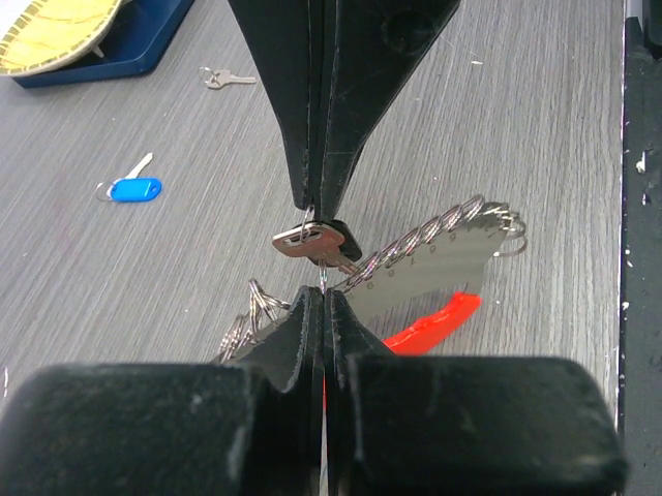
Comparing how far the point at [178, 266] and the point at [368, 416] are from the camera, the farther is the point at [178, 266].
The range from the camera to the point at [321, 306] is 13.0 centimeters.
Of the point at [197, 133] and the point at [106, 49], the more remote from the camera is the point at [106, 49].
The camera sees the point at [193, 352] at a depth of 25.8 centimeters.
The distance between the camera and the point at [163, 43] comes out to 43.1 centimeters.
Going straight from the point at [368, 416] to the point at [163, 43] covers 49.7 centimeters.
